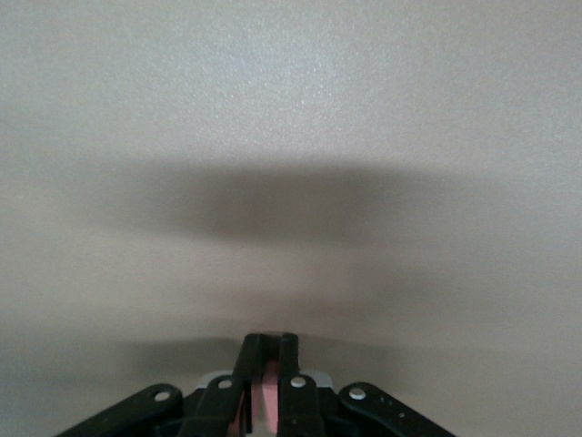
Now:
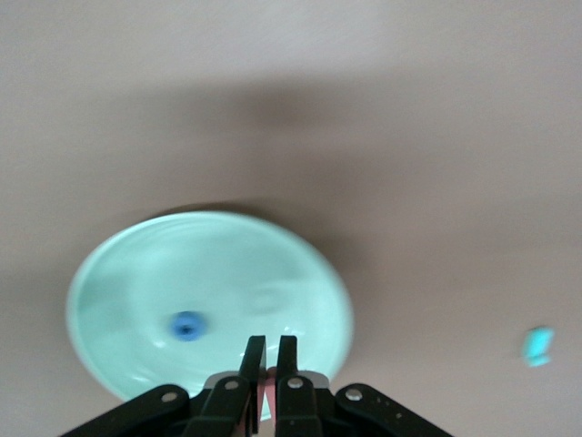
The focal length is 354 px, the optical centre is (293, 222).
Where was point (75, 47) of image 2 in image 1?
out of view
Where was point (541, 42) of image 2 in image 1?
[40, 49]
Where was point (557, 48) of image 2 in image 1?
[69, 66]
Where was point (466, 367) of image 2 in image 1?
out of view
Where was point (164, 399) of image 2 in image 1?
on the gripper
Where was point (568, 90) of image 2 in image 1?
[103, 139]
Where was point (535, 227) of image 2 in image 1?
[95, 353]
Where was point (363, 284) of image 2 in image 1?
out of view
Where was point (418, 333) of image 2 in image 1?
out of view
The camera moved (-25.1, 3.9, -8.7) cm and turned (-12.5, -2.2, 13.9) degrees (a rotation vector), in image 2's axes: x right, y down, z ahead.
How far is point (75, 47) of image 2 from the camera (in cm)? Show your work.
Match in image 1: out of view, so can't triangulate
Depth by eye ~ 19.5 cm
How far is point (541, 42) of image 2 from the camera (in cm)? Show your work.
Match in image 1: (40, 49)
Lens distortion: small
Corrected for the turn = (40, 49) rotated by (12.5, 2.2, -13.9) degrees = (-15, 24)
Shift in x = -15 - 541 = -556 px
Pixels from centre = -15 - 293 = -308 px
Depth = (focal length * move right - pixels from centre * move ahead) / shift = (354 * (-25.1) - (-308) * (-8.7)) / (-556) = (-8885.4 - 2679.6) / (-556) = -11565 / (-556) = 20.8 cm
